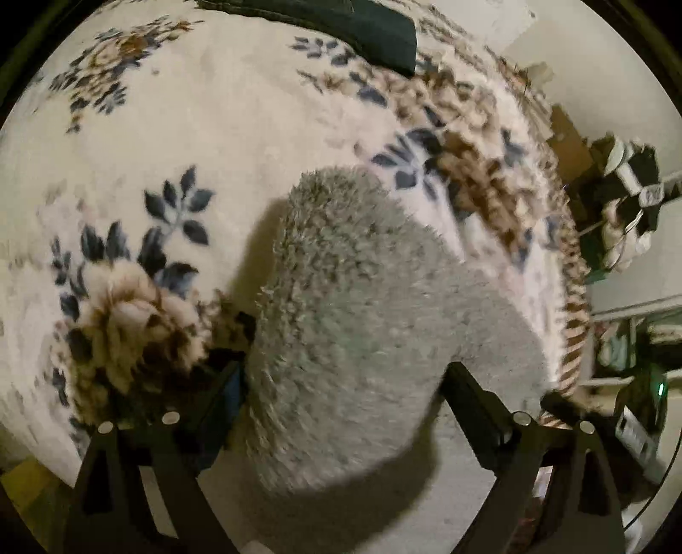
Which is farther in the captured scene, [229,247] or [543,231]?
[543,231]

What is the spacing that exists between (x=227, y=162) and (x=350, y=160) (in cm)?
8.8

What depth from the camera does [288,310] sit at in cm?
9.5

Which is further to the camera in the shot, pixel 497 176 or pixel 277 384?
pixel 497 176

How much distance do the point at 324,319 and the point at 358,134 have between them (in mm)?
166

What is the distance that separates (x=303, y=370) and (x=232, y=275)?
0.253 ft

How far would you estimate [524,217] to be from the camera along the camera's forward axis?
10.38 inches

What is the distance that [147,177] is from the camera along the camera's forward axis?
116 mm

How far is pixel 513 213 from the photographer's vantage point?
25.0cm

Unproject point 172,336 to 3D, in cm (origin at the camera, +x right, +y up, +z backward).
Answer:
(-10.2, -2.8, -12.9)

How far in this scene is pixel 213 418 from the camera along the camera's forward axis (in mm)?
72

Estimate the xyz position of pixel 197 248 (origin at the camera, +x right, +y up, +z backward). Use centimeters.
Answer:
(-8.3, 2.3, -12.9)

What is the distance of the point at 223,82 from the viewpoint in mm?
144

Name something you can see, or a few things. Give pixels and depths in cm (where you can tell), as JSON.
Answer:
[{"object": "fluffy grey pants", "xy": [362, 341]}, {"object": "floral blanket", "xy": [170, 141], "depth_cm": 12.3}]

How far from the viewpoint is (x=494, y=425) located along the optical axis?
2.61 inches

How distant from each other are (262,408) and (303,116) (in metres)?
0.195

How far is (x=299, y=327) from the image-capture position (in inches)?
3.64

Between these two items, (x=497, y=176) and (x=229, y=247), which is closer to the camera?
(x=229, y=247)
